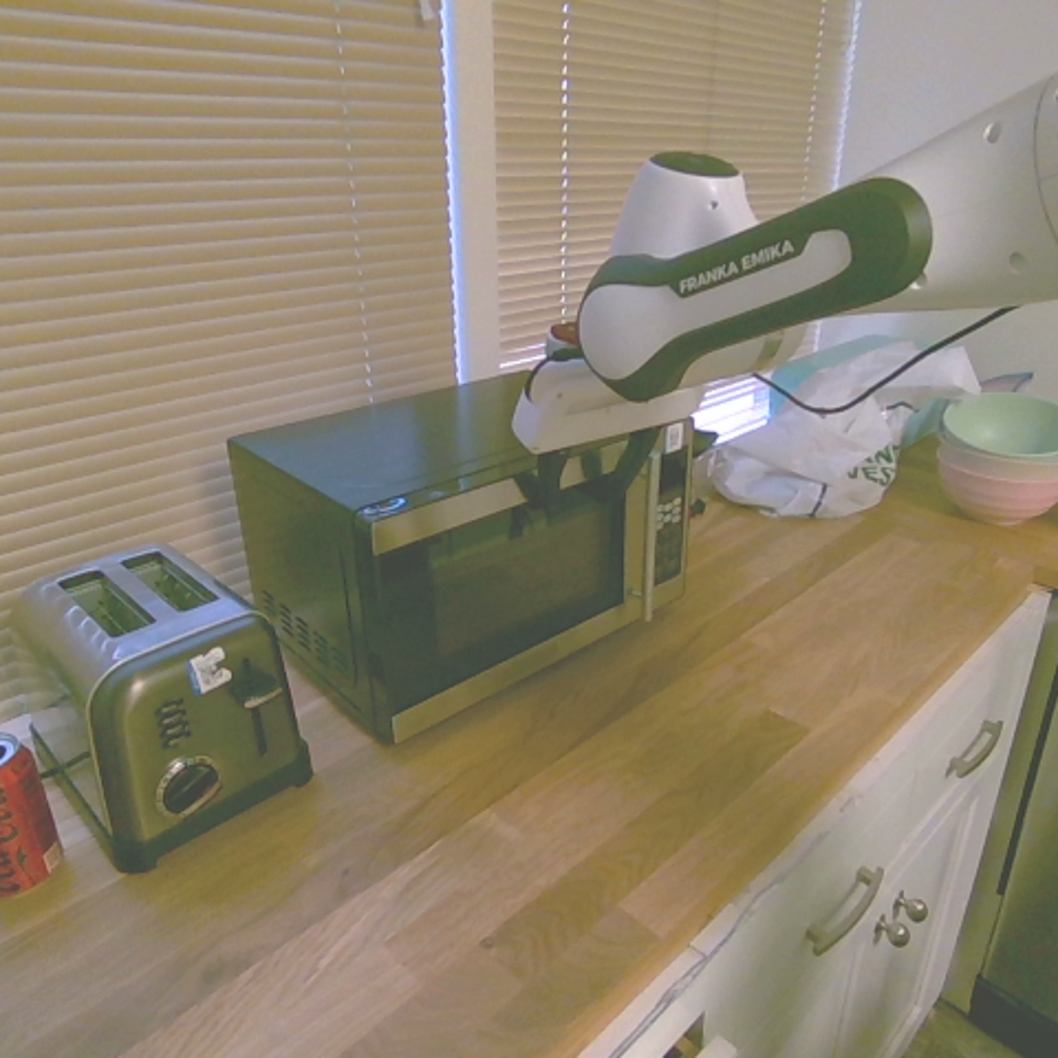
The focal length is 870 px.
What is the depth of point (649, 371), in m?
0.58
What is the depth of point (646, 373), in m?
0.58
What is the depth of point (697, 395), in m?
0.83
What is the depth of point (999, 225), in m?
0.43
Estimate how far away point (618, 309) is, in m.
0.57
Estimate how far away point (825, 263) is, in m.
0.47
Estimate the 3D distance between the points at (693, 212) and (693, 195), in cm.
1.2
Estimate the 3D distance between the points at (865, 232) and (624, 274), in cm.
16.5
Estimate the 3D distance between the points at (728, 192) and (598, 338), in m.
0.15
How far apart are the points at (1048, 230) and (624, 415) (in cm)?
41.4
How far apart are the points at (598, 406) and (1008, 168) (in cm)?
39.3
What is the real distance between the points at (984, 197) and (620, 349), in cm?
22.7
